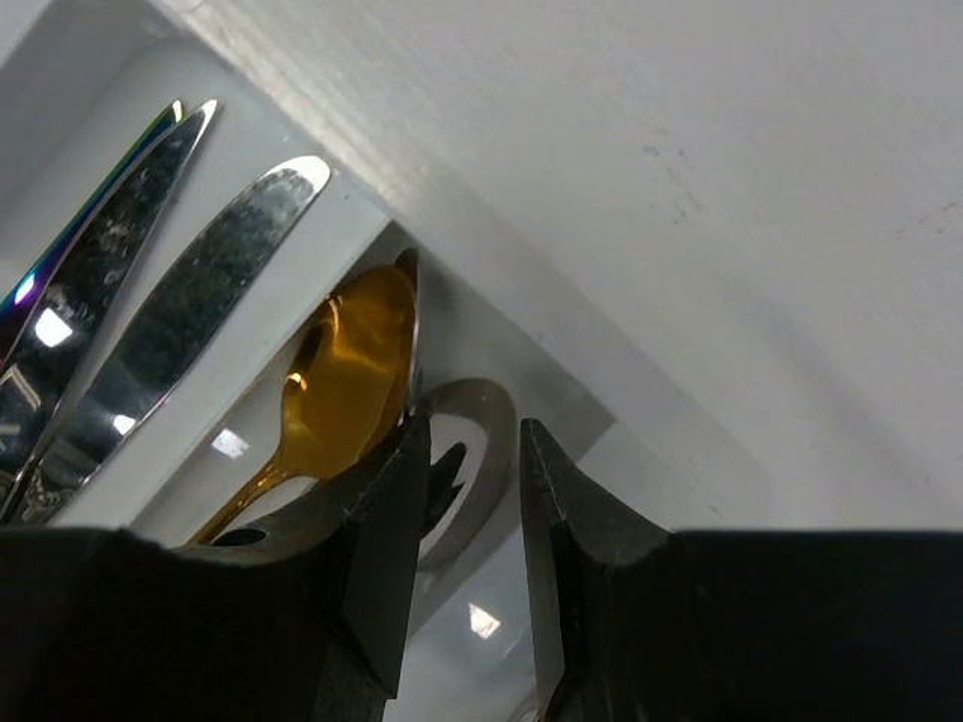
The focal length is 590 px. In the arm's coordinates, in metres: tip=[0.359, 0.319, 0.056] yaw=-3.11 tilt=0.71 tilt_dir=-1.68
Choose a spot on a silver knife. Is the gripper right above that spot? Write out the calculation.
Silver knife: at (182, 315)
Going straight down, the gripper lands at: (463, 401)
Error right in the picture ≈ -0.079 m
Error up in the picture ≈ 0.028 m
Picture right, in the arm's axes = (cos(yaw), sin(yaw)) = (cos(-3.11), sin(-3.11)) = (-1.000, -0.032)
Picture up, in the arm's axes = (-sin(yaw), cos(yaw)) = (0.032, -1.000)
Move = error right · picture right + error up · picture up = -0.079 · (-1.000, -0.032) + 0.028 · (0.032, -1.000) = (0.080, -0.025) m
New position = tip + move = (0.359, 0.319) + (0.080, -0.025) = (0.439, 0.294) m
Length of the move = √(0.080² + (-0.025)²) = 0.084 m
Lined up (within 0.02 m)? 0.084 ≥ 0.02, so no
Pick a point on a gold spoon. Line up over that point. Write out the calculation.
Gold spoon: at (346, 384)
Going straight down, the gripper lands at: (463, 401)
Error right in the picture ≈ -0.033 m
Error up in the picture ≈ 0.009 m
Picture right, in the arm's axes = (cos(yaw), sin(yaw)) = (cos(-3.11), sin(-3.11)) = (-1.000, -0.032)
Picture up, in the arm's axes = (-sin(yaw), cos(yaw)) = (0.032, -1.000)
Move = error right · picture right + error up · picture up = -0.033 · (-1.000, -0.032) + 0.009 · (0.032, -1.000) = (0.033, -0.008) m
New position = tip + move = (0.359, 0.319) + (0.033, -0.008) = (0.392, 0.311) m
Length of the move = √(0.033² + (-0.008)²) = 0.034 m
Already lined up (within 0.02 m)? 0.034 ≥ 0.02, so no
